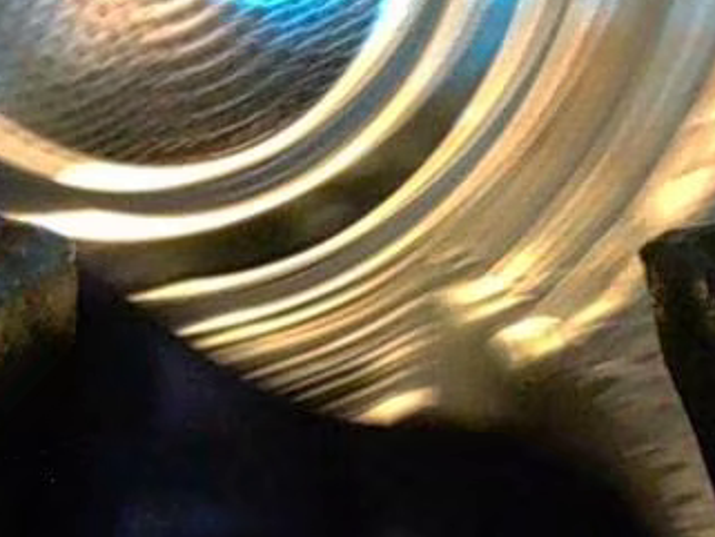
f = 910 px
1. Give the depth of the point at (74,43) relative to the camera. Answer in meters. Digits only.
0.445
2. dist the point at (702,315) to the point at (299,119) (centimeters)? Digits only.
39.0
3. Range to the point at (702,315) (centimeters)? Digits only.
8.8
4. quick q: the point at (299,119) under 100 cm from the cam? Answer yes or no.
Yes
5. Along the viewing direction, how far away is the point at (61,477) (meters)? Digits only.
0.083
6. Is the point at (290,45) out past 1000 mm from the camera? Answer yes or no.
No
